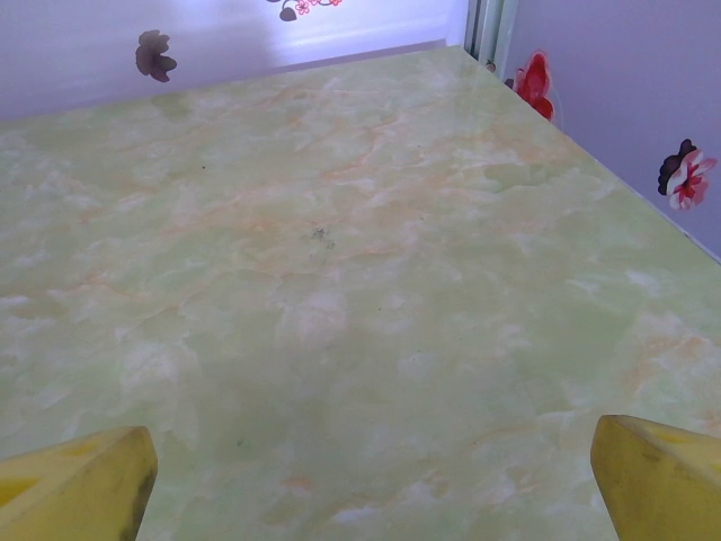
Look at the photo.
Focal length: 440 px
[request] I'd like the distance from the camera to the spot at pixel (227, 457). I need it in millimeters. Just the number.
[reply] 165
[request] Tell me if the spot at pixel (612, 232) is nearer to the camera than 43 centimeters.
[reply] Yes
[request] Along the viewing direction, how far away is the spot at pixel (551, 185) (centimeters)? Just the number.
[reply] 27.0
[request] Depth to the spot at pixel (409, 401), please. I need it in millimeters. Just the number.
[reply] 178
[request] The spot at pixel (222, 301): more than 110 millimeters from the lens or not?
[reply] Yes
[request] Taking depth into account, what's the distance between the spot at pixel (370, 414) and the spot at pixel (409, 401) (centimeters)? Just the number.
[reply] 1.7
